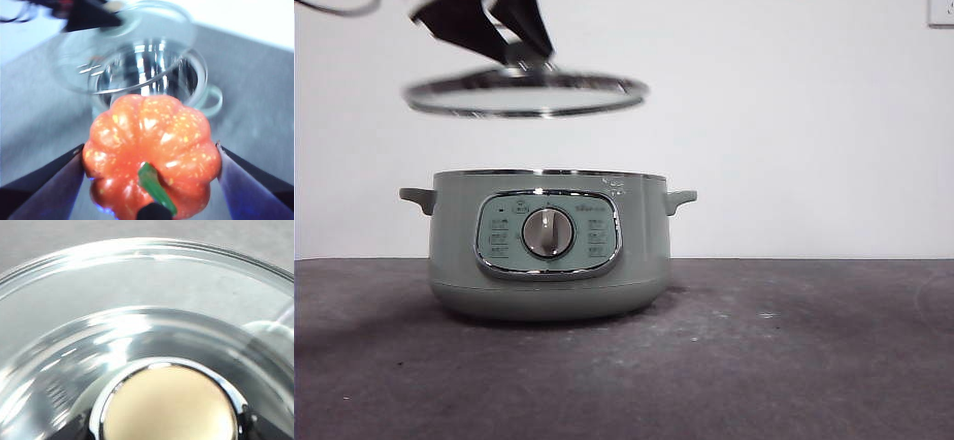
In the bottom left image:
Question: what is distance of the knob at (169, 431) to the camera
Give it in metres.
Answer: approximately 0.105 metres

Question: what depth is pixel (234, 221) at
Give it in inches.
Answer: approximately 23.1 inches

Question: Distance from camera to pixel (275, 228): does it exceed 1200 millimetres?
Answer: no

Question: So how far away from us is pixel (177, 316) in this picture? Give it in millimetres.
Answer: approximately 213 millimetres

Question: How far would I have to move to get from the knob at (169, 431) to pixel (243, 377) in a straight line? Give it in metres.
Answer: approximately 0.109 metres

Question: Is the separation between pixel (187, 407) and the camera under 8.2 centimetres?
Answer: no

